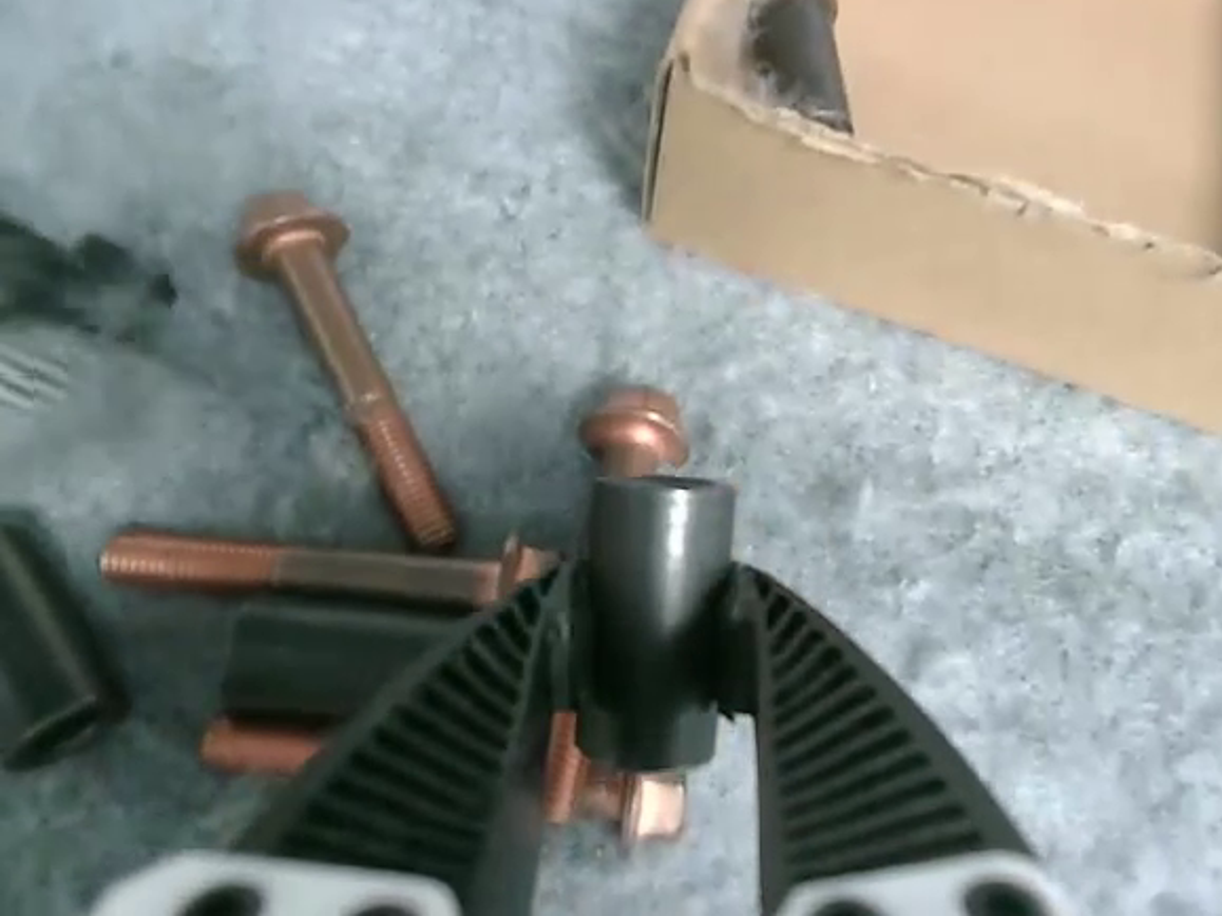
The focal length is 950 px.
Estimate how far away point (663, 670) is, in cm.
11.7
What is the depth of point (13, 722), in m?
0.14
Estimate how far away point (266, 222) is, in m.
0.18
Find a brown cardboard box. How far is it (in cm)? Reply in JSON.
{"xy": [1094, 157], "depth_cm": 24.4}
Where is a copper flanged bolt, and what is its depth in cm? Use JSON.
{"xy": [292, 239], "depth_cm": 18.5}
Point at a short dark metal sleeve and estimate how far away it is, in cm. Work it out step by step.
Pixel: (659, 530)
Edges: (636, 771), (661, 477)
Size in the image = √((661 - 636)² + (771 - 477)²) = 295 px
Real size ≈ 3.7 cm
Depth = focal length × real size / size in the image = 950 × 3.7 / 295 = 11.9 cm
